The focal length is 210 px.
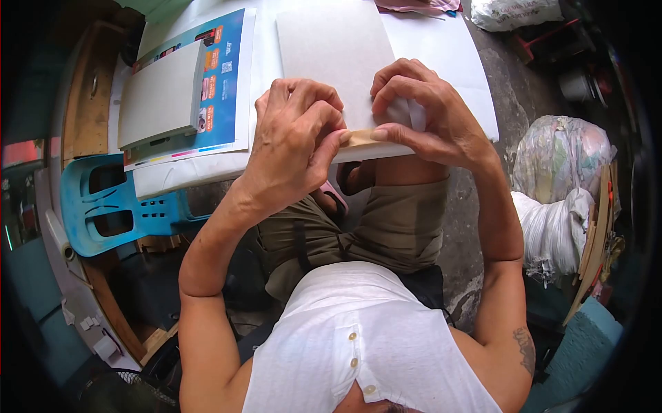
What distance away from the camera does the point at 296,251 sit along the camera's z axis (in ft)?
1.537

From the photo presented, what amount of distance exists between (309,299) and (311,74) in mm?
363

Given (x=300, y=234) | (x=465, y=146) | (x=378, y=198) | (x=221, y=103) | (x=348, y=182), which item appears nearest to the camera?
(x=465, y=146)

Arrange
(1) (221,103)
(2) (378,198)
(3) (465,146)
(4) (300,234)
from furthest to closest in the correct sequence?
(4) (300,234), (2) (378,198), (1) (221,103), (3) (465,146)

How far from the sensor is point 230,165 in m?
0.249

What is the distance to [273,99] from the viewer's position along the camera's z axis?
18.9cm

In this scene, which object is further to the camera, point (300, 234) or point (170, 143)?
point (300, 234)

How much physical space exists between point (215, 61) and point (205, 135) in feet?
0.373

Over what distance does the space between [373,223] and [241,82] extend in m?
0.354

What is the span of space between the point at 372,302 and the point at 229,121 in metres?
0.343

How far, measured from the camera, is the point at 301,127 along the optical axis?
0.548 feet

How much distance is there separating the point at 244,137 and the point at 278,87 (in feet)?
0.269

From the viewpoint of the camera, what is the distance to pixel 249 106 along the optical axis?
23.5cm

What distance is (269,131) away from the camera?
0.181 m

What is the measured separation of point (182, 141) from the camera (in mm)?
249

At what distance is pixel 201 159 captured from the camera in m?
0.249

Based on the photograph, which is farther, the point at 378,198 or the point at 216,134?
the point at 378,198

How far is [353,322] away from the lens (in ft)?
0.823

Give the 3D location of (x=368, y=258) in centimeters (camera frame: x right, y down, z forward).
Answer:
(9.7, 12.7, 44.4)

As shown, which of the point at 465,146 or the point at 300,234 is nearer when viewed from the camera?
the point at 465,146

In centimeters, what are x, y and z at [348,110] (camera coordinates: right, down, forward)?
(2.8, -10.1, 22.3)

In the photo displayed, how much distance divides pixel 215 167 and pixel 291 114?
0.454 feet

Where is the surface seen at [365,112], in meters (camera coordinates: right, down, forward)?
(0.047, -0.099, 0.221)
